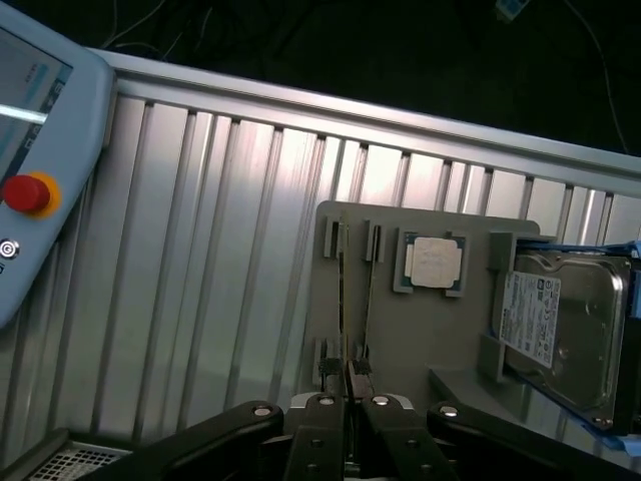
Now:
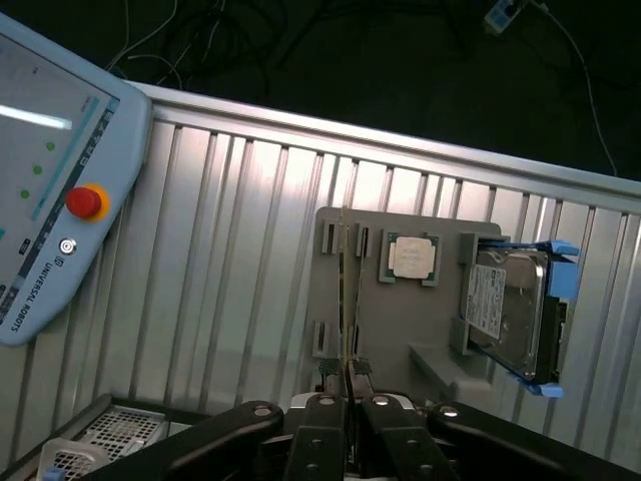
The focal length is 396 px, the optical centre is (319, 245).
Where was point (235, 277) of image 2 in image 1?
[219, 285]
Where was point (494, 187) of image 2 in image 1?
[531, 178]
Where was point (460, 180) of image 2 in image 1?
[490, 169]
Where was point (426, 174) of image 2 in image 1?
[449, 162]
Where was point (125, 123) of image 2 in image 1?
[80, 96]
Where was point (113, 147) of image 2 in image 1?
[65, 126]
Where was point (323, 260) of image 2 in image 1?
[325, 264]
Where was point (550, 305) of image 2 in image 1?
[635, 329]
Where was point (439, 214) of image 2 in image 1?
[465, 210]
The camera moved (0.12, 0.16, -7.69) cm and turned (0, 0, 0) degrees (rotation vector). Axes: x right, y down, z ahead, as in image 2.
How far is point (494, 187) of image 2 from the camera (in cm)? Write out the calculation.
Match in image 1: (531, 178)
Lens distortion: small
With the camera's turn undone = (531, 178) rotated by (0, 0, 0) degrees = (531, 178)
Disparity in x = 531 - 494 = 37 px
Pixels from centre = 531 - 319 = 212 px
Depth = (focal length × move right - pixels from centre × move ahead) / disparity = (396 × 0.12 - 212 × (-7.69)) / 37 = (47.52 - (-1630.28)) / 37 = 1677.8 / 37 = 45.3 cm
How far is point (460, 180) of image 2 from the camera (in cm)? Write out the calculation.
Match in image 1: (490, 169)
Lens distortion: small
With the camera's turn undone = (490, 169) rotated by (0, 0, 0) degrees = (490, 169)
Disparity in x = 490 - 460 = 30 px
Pixels from centre = 490 - 319 = 171 px
Depth = (focal length × move right - pixels from centre × move ahead) / disparity = (396 × 0.12 - 171 × (-7.69)) / 30 = (47.52 - (-1314.99)) / 30 = 1362.51 / 30 = 45.4 cm
